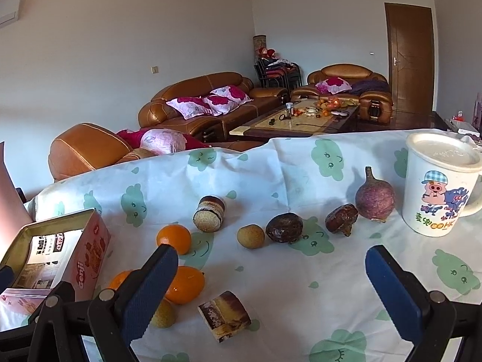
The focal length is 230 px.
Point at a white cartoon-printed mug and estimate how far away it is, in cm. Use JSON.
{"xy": [444, 168], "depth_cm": 16.6}
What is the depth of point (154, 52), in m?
2.259
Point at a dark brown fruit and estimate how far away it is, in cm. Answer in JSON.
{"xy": [285, 227], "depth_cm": 22.7}
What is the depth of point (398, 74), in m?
3.285
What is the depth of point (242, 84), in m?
3.431
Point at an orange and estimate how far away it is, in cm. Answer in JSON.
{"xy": [186, 286], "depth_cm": 17.0}
